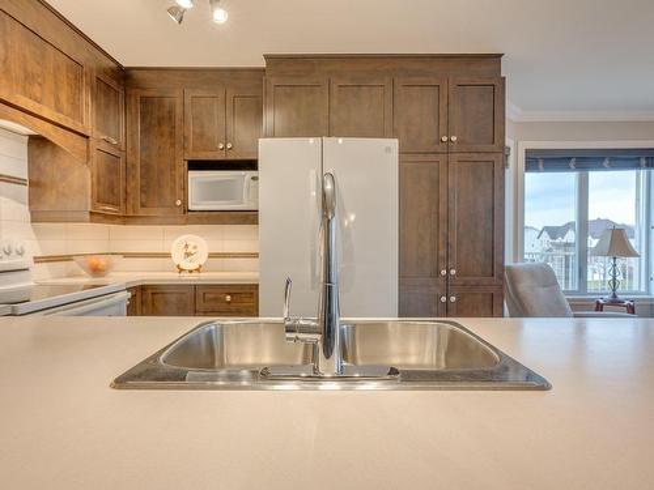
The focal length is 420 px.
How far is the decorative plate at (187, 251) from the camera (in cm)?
327.5
